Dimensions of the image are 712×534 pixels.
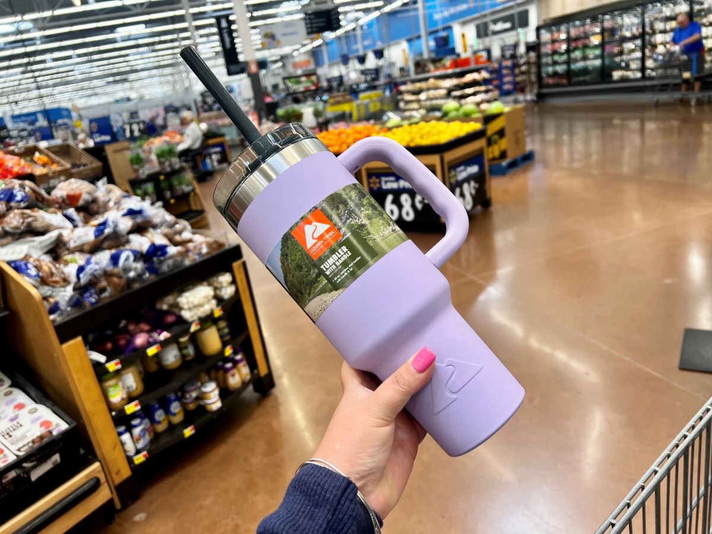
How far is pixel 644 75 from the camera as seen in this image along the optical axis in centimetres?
1273

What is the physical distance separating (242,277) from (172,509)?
1.06m

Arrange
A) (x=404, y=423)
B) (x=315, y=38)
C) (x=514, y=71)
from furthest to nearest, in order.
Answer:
(x=514, y=71) → (x=315, y=38) → (x=404, y=423)

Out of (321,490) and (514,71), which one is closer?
(321,490)

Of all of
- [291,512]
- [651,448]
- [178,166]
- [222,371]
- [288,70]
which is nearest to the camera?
[291,512]

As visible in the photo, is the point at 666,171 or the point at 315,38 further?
the point at 315,38

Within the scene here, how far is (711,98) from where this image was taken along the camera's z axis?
34.4 ft

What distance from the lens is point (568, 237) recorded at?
4336mm

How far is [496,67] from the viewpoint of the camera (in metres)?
18.2

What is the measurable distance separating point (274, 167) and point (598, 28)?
52.0 ft

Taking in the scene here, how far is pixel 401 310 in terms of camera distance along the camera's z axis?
0.71 meters

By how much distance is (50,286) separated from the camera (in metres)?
2.01

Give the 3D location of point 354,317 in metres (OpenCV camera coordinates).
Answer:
(0.00, 0.07, 0.71)

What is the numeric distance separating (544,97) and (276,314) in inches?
587

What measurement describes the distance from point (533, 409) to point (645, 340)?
0.85 meters

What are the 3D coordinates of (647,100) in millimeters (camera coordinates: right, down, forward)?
(6629, -3791, 12047)

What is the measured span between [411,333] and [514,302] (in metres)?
2.78

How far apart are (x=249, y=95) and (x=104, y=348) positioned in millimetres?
15096

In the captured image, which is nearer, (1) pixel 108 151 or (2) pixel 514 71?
(1) pixel 108 151

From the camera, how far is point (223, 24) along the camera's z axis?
32.8 ft

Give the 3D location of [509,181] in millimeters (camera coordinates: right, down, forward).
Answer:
(1901, -1055, 6555)

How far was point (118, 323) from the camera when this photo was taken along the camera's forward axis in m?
2.28

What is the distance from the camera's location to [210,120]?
15305 millimetres
